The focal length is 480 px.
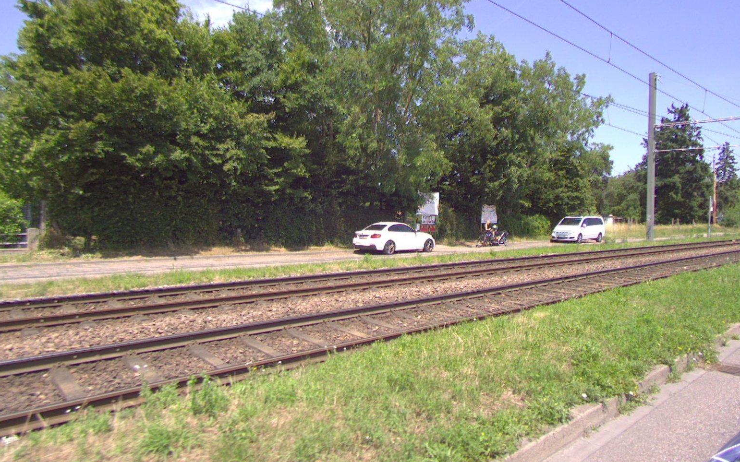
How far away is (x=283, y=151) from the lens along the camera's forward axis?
22.1 metres

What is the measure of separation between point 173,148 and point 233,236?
224 inches

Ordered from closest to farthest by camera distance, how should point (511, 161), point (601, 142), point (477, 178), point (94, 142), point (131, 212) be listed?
point (94, 142) → point (131, 212) → point (477, 178) → point (511, 161) → point (601, 142)

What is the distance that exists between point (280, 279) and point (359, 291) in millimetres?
2028

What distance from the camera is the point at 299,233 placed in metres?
22.4

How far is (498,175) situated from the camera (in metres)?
30.7

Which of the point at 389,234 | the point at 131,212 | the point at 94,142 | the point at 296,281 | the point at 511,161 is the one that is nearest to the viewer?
the point at 296,281

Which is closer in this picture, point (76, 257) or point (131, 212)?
point (76, 257)

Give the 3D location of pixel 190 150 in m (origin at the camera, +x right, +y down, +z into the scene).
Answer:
(-7.11, -3.05, 18.51)

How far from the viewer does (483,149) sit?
3092cm

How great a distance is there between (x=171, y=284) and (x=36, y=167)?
895cm

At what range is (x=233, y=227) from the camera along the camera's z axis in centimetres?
2127

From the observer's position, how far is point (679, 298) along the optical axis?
7.86 metres

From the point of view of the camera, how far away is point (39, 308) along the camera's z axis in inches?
299

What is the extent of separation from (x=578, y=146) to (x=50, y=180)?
118ft

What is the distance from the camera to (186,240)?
18.7 m

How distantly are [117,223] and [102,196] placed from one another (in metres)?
1.33

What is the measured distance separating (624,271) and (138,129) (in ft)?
57.0

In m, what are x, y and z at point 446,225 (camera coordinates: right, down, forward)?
(4.77, -0.32, 29.95)

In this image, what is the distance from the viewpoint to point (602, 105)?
37.7 m

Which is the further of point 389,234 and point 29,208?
point 389,234

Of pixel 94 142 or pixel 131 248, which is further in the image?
pixel 131 248

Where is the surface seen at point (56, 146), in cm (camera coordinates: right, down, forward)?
(-963, -250, 1411)
